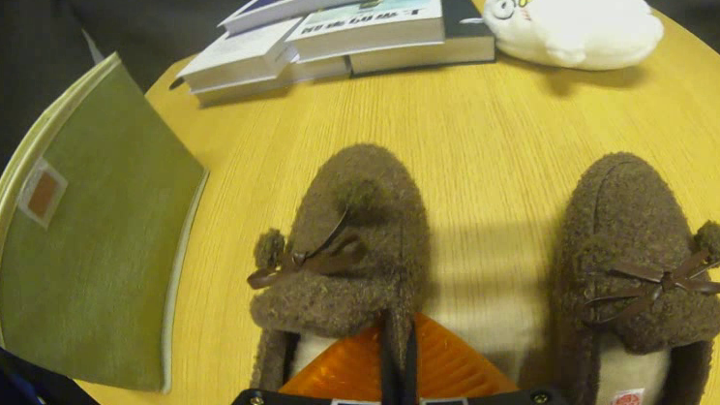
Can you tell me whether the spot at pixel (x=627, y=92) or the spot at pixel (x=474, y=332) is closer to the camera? The spot at pixel (x=474, y=332).
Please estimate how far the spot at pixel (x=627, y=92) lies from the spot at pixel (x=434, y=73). 20.4 centimeters.
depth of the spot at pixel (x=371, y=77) 31.6 centimeters.
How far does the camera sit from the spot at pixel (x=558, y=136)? 20.8 centimeters.
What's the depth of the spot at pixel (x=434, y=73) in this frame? 29.2 centimeters.
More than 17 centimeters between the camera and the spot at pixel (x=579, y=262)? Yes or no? No.
